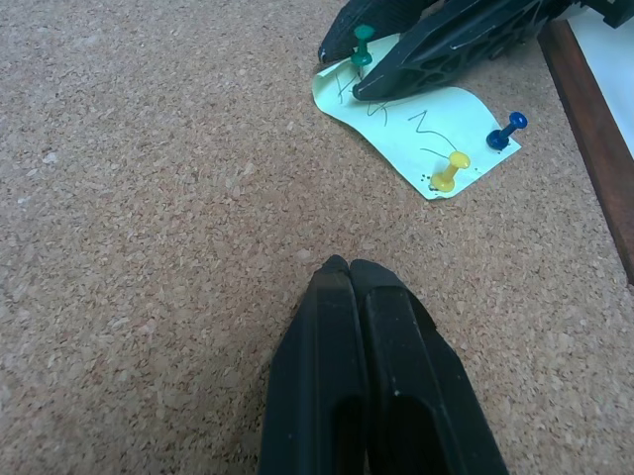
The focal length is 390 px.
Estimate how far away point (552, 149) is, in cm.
14.6
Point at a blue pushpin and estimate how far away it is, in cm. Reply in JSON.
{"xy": [498, 138], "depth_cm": 14.0}
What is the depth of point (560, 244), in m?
0.121
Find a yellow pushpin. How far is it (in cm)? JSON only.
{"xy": [443, 182], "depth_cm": 12.8}
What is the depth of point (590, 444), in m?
0.089
